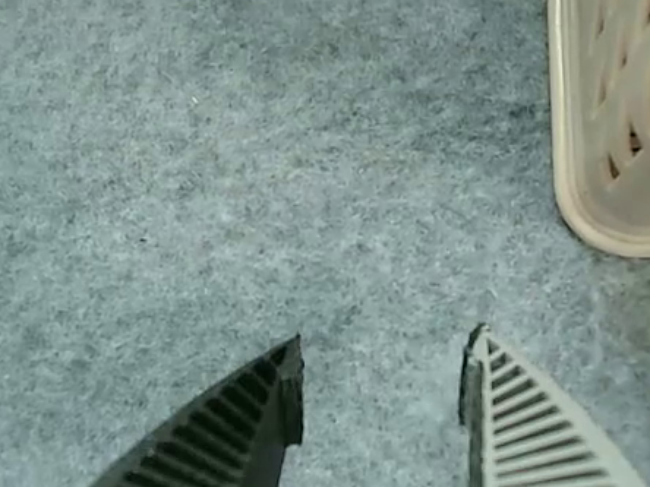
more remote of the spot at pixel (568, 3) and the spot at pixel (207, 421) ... The spot at pixel (568, 3).
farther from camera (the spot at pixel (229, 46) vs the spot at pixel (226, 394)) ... The spot at pixel (229, 46).
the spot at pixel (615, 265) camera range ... 168mm.
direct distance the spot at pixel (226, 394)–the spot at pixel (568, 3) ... 132mm.
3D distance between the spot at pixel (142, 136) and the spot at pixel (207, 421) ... 109mm.
